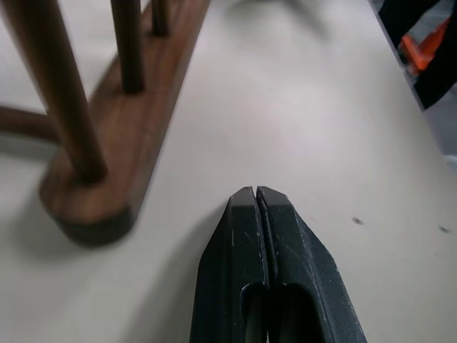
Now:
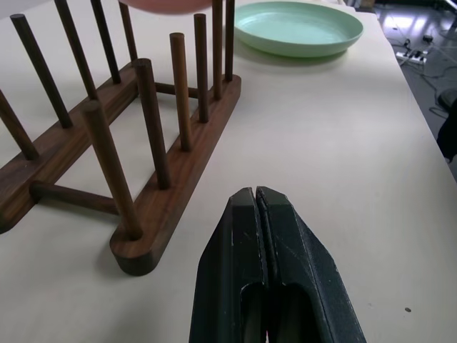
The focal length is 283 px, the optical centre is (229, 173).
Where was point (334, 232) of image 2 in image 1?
[271, 129]
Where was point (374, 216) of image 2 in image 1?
[321, 111]
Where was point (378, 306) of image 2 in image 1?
[324, 218]
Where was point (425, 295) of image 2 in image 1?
[378, 200]
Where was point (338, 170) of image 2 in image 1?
[277, 55]
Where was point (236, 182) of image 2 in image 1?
hidden
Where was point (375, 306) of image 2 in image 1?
[322, 218]
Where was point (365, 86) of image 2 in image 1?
out of view
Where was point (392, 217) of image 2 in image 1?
[341, 112]
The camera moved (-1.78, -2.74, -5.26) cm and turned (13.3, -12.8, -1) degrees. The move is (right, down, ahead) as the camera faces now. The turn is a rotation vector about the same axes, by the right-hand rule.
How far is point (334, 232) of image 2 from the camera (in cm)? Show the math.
Match in image 1: (271, 129)
Lens distortion: small
Without the rotation = (271, 129) rotated by (-13.3, 12.8, 1) degrees = (339, 196)
Shift in y = 196 - 232 = -36 px
Pixels from centre = 196 - 173 = 23 px
Depth = (focal length * move down - pixels from centre * move ahead) / shift = (283 * (-2.74) - 23 * (-5.26)) / (-36) = (-775.42 - (-120.98)) / (-36) = -654.44 / (-36) = 18.2 cm
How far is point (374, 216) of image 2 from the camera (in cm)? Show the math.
Match in image 1: (321, 111)
Lens distortion: small
Without the rotation = (321, 111) rotated by (-13.3, 12.8, 1) degrees = (395, 177)
Shift in y = 177 - 216 = -39 px
Pixels from centre = 177 - 173 = 4 px
Depth = (focal length * move down - pixels from centre * move ahead) / shift = (283 * (-2.74) - 4 * (-5.26)) / (-39) = (-775.42 - (-21.04)) / (-39) = -754.38 / (-39) = 19.3 cm
